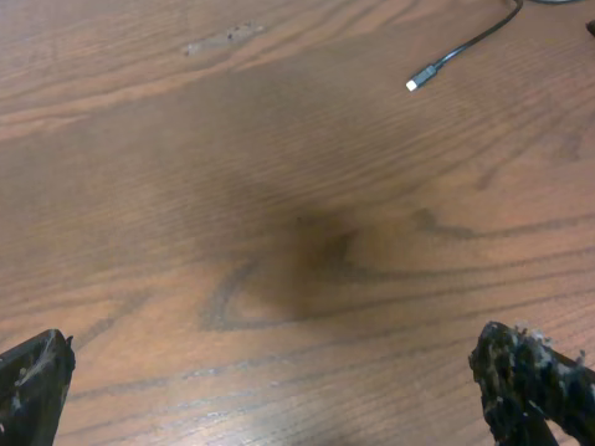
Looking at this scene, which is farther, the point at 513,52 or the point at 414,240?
the point at 513,52

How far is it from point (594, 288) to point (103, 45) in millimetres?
464

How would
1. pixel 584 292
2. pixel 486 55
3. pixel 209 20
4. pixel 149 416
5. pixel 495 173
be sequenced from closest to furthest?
1. pixel 149 416
2. pixel 584 292
3. pixel 495 173
4. pixel 486 55
5. pixel 209 20

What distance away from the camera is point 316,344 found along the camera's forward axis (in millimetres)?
278

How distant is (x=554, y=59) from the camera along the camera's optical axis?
361 millimetres

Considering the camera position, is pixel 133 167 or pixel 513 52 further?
pixel 513 52

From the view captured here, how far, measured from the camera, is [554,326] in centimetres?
28.0

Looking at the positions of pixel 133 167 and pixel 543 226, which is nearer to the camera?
pixel 543 226

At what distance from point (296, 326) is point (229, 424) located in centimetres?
7.7

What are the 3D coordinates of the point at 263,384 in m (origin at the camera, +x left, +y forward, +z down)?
(0.023, 0.269, 0.108)

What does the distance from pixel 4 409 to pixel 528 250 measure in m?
0.317

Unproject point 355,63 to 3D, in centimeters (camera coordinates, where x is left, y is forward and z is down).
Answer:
(-5.2, 36.6, -14.3)

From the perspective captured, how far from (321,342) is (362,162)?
0.473 feet

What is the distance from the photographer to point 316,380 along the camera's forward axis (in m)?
0.270

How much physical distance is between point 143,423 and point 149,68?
30.5 cm

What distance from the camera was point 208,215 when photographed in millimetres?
315

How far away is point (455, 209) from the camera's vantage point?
1.025 feet

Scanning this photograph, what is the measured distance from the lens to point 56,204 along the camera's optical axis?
12.70 inches

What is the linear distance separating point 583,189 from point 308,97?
0.222 metres

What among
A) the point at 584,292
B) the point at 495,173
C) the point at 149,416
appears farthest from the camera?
the point at 495,173

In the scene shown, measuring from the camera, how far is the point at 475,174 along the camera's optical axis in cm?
32.2

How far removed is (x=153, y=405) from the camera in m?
0.265

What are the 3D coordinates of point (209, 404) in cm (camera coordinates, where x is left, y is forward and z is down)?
(5.9, 26.5, 12.1)
